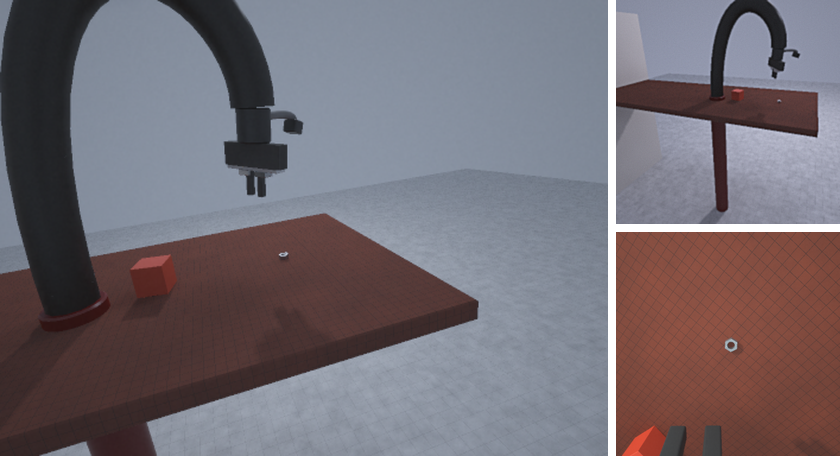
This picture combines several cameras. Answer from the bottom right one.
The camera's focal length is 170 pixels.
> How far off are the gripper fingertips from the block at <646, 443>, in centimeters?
19.0 cm, roughly.
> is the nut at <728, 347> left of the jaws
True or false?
False.
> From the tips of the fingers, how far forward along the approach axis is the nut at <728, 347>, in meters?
Close to 0.120 m.
